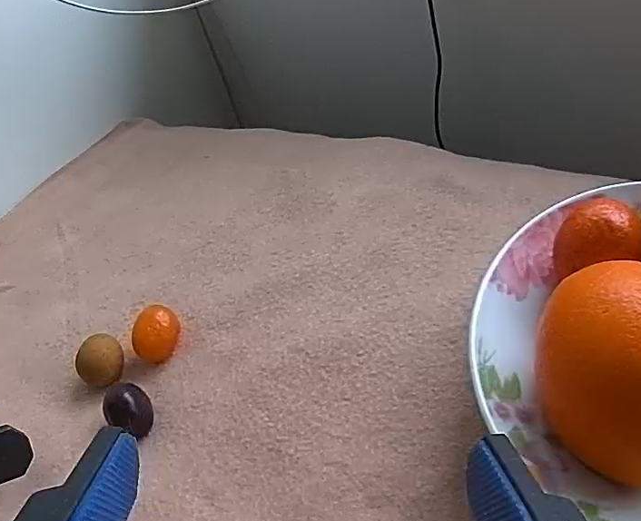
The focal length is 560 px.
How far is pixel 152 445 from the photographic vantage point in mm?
230

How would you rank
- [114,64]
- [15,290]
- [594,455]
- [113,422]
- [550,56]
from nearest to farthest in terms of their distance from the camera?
[594,455]
[113,422]
[15,290]
[550,56]
[114,64]

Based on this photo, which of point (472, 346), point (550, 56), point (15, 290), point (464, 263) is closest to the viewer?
point (472, 346)

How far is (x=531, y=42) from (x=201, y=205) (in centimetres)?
27.9

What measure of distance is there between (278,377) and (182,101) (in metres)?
0.42

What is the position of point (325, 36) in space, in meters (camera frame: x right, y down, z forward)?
(0.006, -0.210, 0.497)

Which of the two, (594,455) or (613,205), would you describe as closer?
(594,455)

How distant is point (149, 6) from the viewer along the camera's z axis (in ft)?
1.68

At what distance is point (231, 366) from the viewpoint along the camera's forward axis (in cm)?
25.4

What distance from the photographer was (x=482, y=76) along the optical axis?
434mm

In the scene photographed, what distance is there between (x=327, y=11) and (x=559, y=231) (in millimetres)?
356

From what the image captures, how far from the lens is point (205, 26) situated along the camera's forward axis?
570 millimetres

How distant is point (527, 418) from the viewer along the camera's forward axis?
0.17 metres

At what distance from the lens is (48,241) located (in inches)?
15.30

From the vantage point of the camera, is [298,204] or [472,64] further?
[472,64]

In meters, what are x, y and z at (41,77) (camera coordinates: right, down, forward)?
(-0.242, -0.164, 0.430)

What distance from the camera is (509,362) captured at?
0.19 meters

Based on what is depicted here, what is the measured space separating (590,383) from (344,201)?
0.20 meters

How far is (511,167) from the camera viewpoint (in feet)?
1.04

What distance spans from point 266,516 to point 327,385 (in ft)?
0.21

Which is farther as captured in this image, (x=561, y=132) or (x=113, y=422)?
(x=561, y=132)

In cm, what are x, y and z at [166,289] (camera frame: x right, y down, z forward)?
(-8.8, 1.6, 31.1)

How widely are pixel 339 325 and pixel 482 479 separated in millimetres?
156
